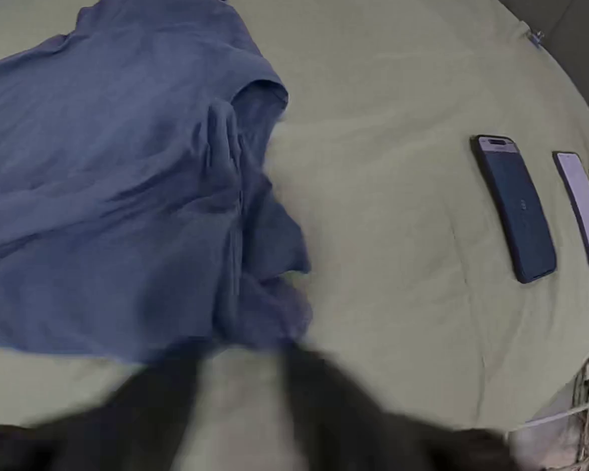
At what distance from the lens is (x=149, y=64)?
0.22m

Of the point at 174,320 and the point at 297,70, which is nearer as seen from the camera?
the point at 174,320

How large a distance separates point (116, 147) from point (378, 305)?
22.1cm

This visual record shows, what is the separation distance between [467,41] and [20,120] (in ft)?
1.95

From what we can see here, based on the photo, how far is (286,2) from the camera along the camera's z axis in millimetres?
293

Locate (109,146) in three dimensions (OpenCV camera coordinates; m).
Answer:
(-0.141, -0.068, 0.180)

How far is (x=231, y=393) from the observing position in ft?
0.51

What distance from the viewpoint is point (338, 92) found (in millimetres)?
240

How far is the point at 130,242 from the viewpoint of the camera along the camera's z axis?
0.520 feet

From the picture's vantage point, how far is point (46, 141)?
0.18 m

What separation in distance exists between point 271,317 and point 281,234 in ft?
0.16

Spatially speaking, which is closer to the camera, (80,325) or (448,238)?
(80,325)

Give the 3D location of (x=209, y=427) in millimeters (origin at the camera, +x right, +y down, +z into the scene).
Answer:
(-46, 119, 144)

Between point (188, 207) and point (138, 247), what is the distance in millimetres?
41

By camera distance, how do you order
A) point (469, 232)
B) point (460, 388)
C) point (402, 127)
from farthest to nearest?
point (402, 127) → point (469, 232) → point (460, 388)

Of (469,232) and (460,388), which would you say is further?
(469,232)

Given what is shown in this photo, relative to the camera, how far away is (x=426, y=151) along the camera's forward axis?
0.769 feet

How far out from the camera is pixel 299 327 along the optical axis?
6.56 inches

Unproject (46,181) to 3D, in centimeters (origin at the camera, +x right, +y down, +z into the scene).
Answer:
(-19.1, -4.0, 16.1)

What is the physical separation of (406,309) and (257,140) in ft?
0.53

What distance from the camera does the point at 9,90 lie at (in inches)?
7.47

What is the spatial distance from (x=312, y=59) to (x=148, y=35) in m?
0.18

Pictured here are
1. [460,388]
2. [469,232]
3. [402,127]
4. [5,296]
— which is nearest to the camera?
[5,296]
